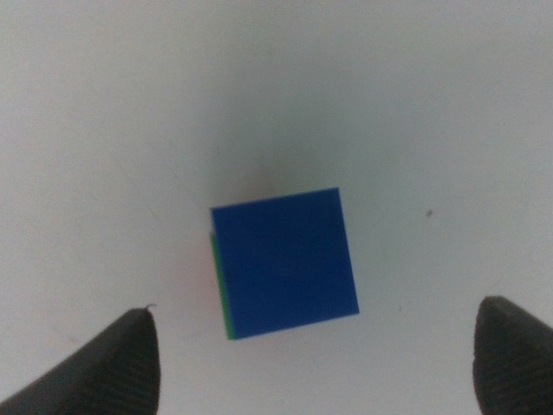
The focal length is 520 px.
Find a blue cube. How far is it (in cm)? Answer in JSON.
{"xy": [285, 262], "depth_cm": 18.0}
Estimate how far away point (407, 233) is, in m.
0.339
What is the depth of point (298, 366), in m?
0.325
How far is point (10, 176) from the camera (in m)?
0.301
